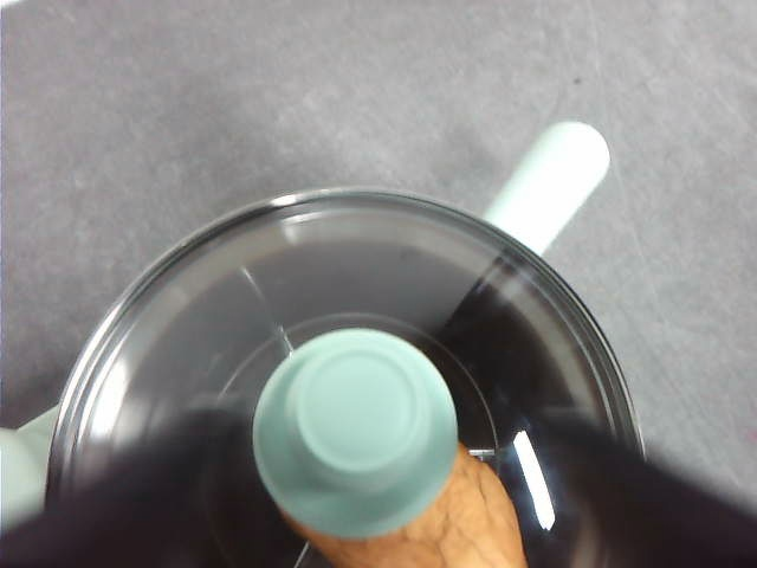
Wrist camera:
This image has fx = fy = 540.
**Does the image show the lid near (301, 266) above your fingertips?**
Yes

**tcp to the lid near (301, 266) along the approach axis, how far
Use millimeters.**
About 64 mm

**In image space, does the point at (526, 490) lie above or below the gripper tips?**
Below

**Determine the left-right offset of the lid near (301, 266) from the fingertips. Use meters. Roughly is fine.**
Left by 0.03 m

